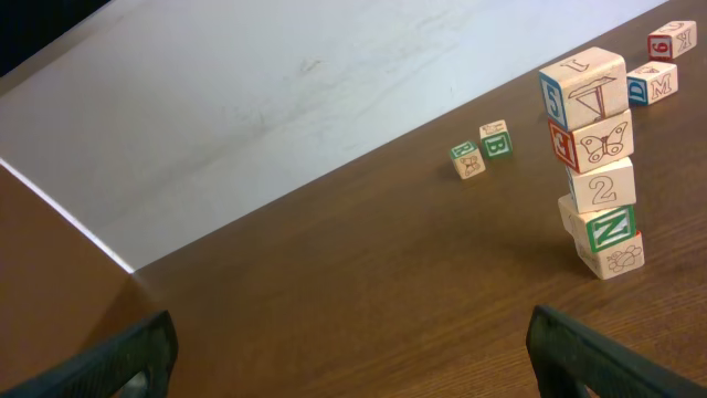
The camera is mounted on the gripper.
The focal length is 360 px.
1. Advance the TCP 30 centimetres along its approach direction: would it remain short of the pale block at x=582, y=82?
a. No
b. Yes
a. No
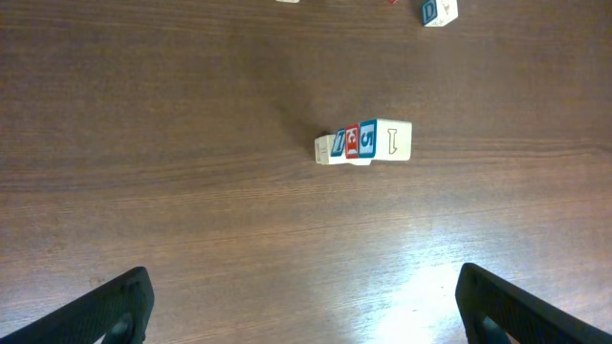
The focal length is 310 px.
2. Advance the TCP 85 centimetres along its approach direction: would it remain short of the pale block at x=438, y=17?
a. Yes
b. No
b. No
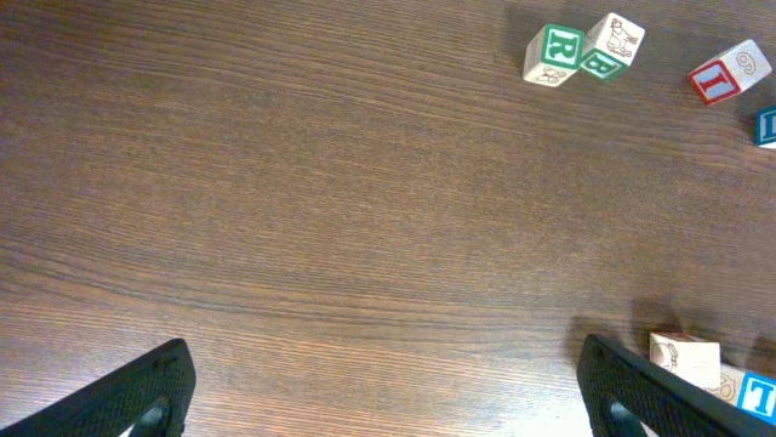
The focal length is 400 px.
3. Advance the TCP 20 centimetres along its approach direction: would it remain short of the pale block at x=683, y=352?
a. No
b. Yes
a. No
